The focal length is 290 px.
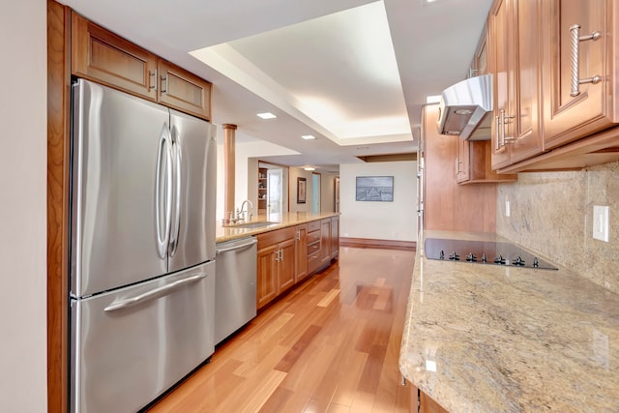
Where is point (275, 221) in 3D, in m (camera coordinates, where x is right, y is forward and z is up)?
(-0.47, 4.00, -0.20)

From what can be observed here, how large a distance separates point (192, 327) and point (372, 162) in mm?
6338

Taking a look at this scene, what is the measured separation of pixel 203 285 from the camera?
6.79 ft

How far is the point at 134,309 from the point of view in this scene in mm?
1586

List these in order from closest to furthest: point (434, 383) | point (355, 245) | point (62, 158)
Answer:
point (434, 383), point (62, 158), point (355, 245)

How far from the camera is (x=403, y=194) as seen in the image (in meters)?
7.07

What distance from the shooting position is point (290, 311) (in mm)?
3086

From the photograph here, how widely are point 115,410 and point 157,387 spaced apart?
0.77 feet

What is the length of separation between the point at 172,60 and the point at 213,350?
6.68 feet

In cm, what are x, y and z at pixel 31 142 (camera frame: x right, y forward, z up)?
(-118, 125, 27)

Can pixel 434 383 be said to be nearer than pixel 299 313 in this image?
Yes

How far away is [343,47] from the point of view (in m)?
2.43

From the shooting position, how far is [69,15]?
139 cm

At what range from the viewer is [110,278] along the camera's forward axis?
147 centimetres

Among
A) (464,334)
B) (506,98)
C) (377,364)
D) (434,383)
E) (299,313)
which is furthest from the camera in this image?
(299,313)

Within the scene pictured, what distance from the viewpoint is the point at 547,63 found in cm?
76

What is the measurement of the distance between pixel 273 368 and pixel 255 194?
5.19 m

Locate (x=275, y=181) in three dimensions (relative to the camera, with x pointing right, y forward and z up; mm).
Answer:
(-984, 8406, 721)

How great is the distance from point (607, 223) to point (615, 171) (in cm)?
19

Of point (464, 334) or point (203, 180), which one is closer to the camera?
point (464, 334)

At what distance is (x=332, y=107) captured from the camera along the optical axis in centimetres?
402

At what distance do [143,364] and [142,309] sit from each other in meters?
0.30

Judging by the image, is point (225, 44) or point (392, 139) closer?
point (225, 44)
